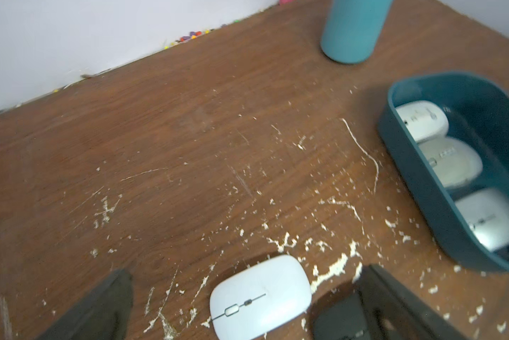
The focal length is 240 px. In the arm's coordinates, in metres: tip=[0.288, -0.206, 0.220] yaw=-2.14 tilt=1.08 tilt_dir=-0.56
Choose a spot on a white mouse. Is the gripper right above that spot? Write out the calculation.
White mouse: pixel (255, 300)
Going straight down, the gripper lands at: (244, 305)
Offset right in the picture ≈ 0.012 m
Offset up in the picture ≈ 0.004 m
Picture right, in the arm's axes = (cos(yaw), sin(yaw)) = (cos(-2.14), sin(-2.14)) = (-0.539, -0.842)
Picture up, in the arm's axes = (-sin(yaw), cos(yaw)) = (0.842, -0.539)
Move = offset right · picture right + offset up · picture up = 0.012 · (-0.539, -0.842) + 0.004 · (0.842, -0.539) = (-0.003, -0.012) m
Target = tip + move = (0.288, -0.206) + (-0.003, -0.012) = (0.285, -0.218) m
Length of the move = √((-0.003)² + (-0.012)²) = 0.012 m
Lined up (within 0.02 m)? 0.012 < 0.02, so yes
